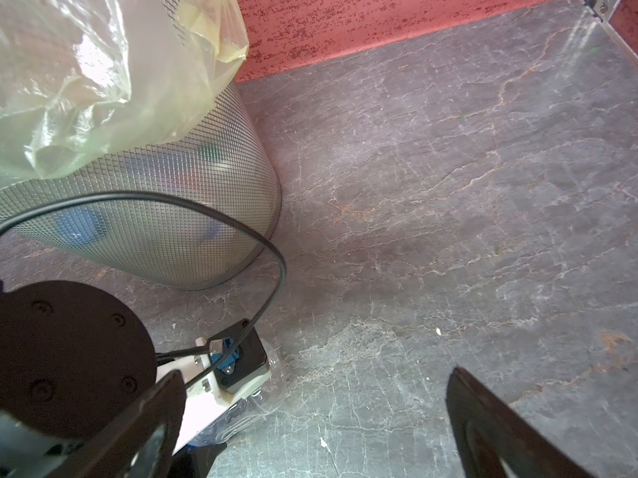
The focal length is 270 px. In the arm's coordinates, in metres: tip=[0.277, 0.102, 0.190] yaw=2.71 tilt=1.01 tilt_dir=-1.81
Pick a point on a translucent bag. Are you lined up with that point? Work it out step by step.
Translucent bag: pixel (65, 82)
Spot straight below the gripper: (365, 391)
Gap right in the image ≈ -0.086 m
Gap up in the image ≈ 0.103 m
Image right, in the arm's axes = (cos(yaw), sin(yaw)) = (cos(2.71), sin(2.71)) = (-0.908, 0.418)
Image up, in the arm's axes = (-sin(yaw), cos(yaw)) = (-0.418, -0.908)
Move = gap right × image right + gap up × image up = -0.086 × (-0.908, 0.418) + 0.103 × (-0.418, -0.908) = (0.035, -0.129) m
New position = tip + move = (0.277, 0.102) + (0.035, -0.129) = (0.312, -0.027) m
Distance to move = √(0.035² + (-0.129)²) = 0.134 m
Lined up (within 0.02 m)? 0.134 ≥ 0.02, so no
